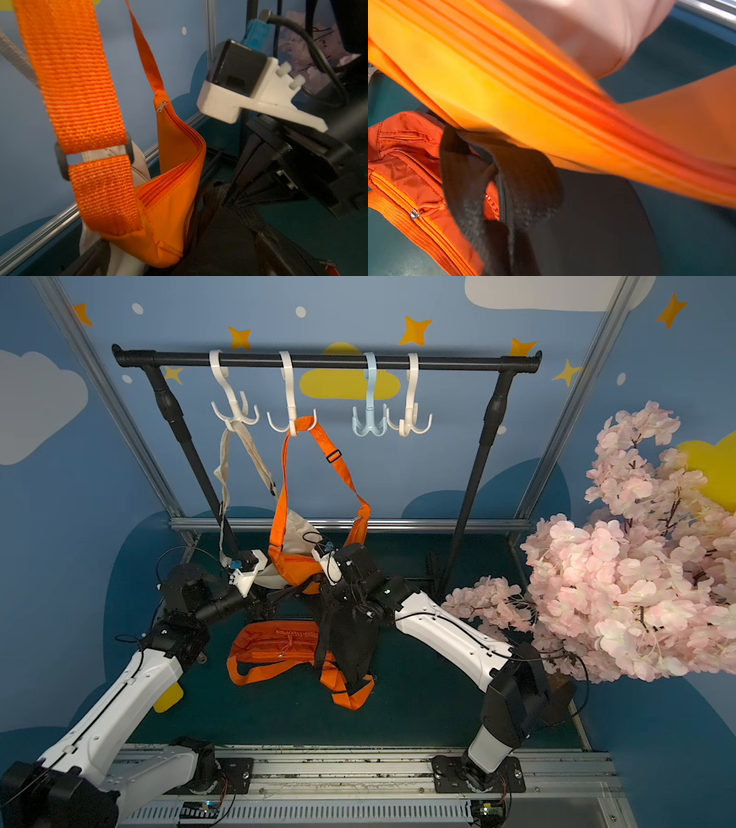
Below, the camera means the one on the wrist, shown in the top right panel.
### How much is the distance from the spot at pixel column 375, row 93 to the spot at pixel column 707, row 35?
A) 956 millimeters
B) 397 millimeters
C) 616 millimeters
C

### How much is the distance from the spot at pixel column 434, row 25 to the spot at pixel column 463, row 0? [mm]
13 millimeters

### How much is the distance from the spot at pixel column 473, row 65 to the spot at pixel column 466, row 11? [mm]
17 millimeters

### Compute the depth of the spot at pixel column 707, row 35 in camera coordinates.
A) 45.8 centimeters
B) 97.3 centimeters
A

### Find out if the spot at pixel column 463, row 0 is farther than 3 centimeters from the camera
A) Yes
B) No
A

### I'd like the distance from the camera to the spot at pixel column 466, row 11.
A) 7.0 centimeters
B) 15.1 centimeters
A

